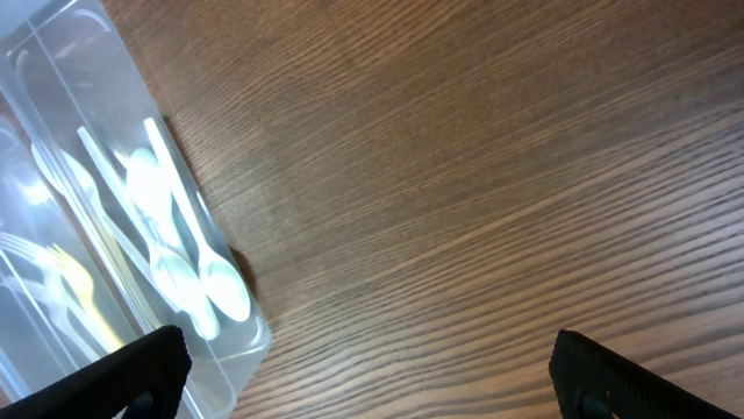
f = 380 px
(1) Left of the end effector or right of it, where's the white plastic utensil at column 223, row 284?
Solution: left
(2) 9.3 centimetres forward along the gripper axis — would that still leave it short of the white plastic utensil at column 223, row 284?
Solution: yes
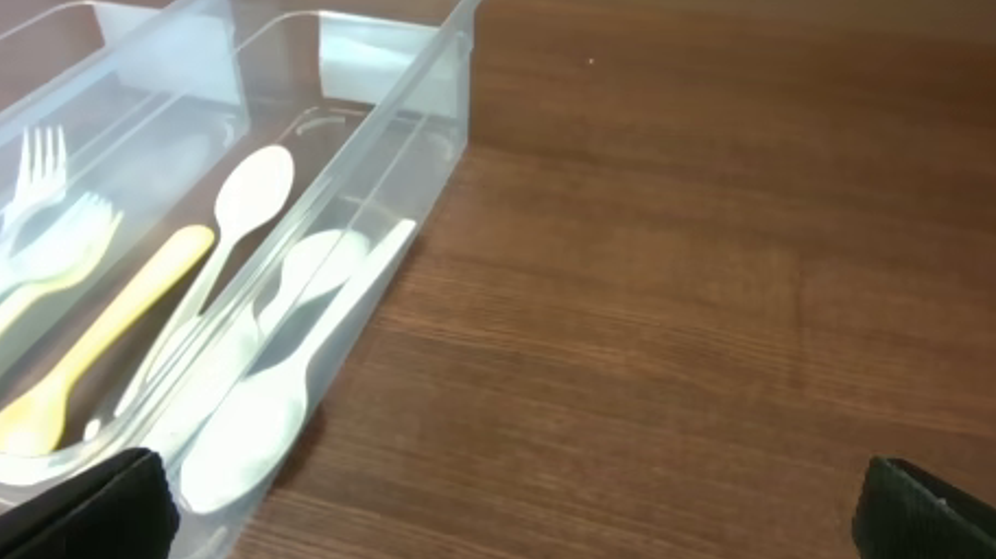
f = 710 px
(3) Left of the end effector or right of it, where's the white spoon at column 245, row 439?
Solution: left
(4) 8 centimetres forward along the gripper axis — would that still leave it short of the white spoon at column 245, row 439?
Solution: yes
